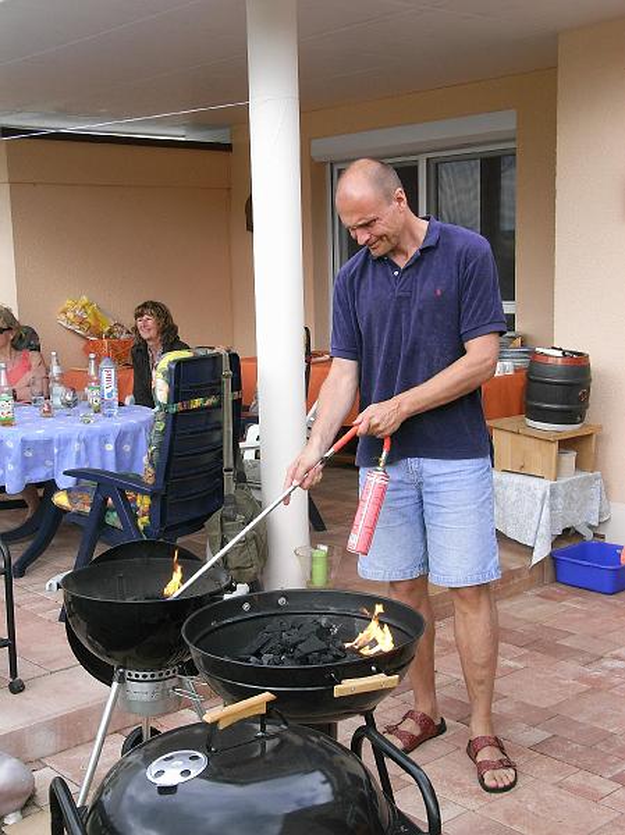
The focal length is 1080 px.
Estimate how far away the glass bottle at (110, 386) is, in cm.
523.8
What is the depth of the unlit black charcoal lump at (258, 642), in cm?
232.8
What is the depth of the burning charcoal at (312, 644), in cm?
223.9
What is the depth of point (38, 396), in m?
5.752
